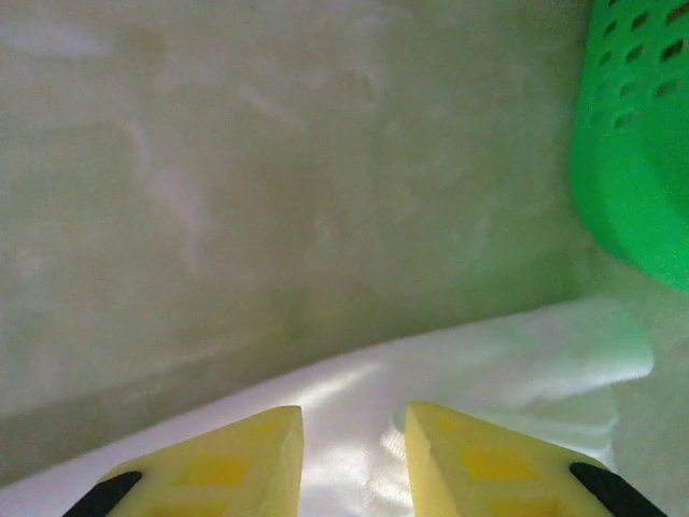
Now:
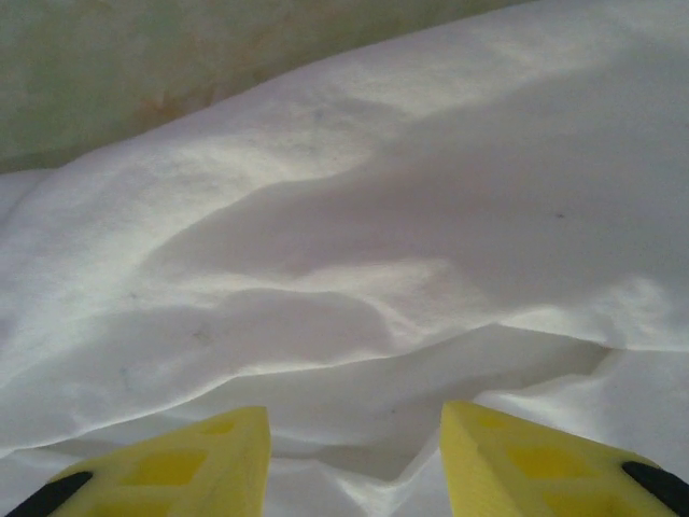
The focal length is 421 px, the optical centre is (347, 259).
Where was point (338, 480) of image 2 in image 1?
out of view
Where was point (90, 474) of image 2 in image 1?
on the gripper
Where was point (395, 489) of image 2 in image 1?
out of view
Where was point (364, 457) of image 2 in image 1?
out of view
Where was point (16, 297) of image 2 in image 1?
out of view
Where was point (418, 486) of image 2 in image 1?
out of view
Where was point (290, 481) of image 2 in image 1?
out of view
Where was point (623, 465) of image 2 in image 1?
on the gripper
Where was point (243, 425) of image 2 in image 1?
on the gripper
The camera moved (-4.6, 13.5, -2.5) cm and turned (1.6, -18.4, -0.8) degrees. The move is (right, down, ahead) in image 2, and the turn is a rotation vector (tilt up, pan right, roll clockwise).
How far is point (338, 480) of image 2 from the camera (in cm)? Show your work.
Match in image 1: out of view, so can't triangulate
Depth by eye ≈ 17.3 cm
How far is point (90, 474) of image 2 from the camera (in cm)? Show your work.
Match in image 1: it moves with the camera, so can't triangulate
Depth by eye ≈ 6.3 cm
